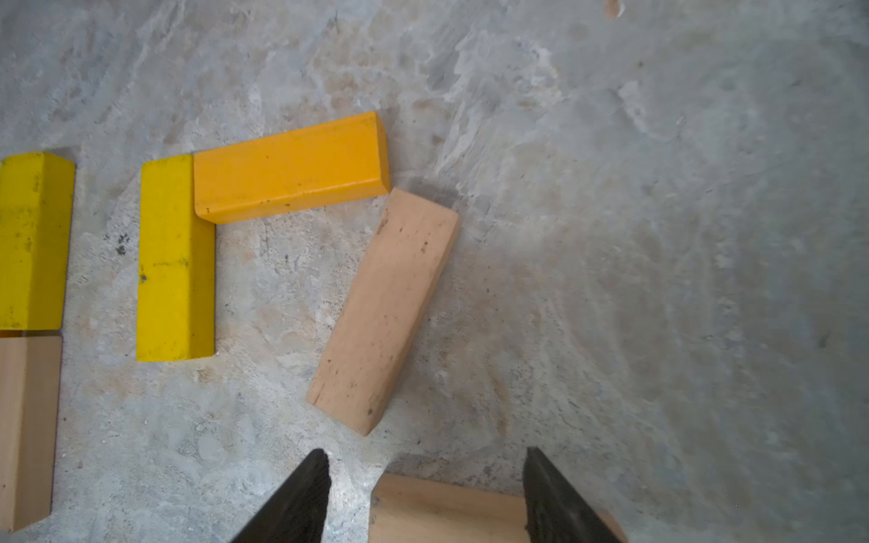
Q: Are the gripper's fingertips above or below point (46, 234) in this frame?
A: In the frame, the gripper's fingertips are below point (46, 234).
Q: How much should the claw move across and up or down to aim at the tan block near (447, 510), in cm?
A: Correction is 0.9 centimeters right and 3.2 centimeters down.
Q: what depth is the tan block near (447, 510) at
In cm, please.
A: About 11.4 centimeters.
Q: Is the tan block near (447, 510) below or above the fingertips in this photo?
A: In the photo, the tan block near (447, 510) is below the fingertips.
